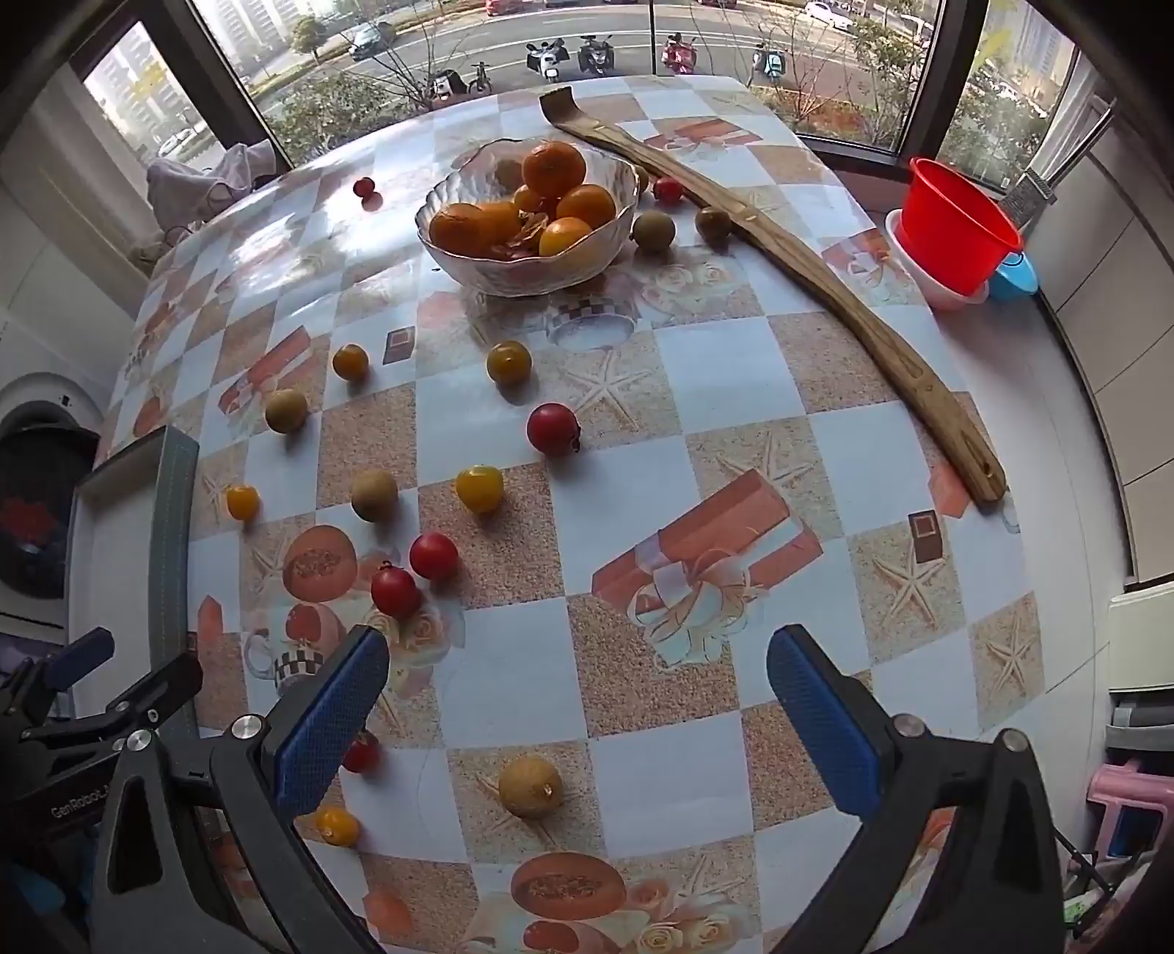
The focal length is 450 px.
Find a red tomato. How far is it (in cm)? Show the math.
Position in the image: (434, 558)
Endpoints: (425, 532), (441, 579)
Apparent size = √((441 - 425)² + (579 - 532)²) = 50 px
Physical size ≈ 2.1 cm
Distance from the camera = focal length · physical size / apparent size = 450 · 2.1 / 50 = 18.9 cm
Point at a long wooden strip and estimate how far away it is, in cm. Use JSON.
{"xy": [902, 365], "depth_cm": 19.0}
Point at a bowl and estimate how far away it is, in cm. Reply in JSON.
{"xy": [527, 276], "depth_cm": 20.3}
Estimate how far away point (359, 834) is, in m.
0.166
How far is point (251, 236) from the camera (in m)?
0.327
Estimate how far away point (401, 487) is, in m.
0.216
